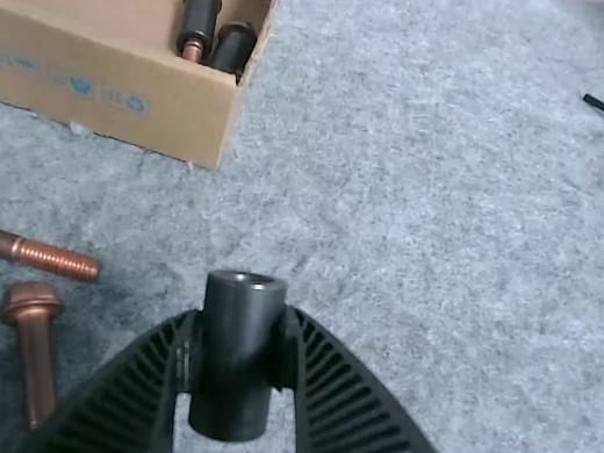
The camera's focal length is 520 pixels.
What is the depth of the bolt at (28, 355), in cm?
16.4
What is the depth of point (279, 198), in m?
0.232
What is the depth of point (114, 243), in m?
0.202
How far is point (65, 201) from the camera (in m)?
0.207
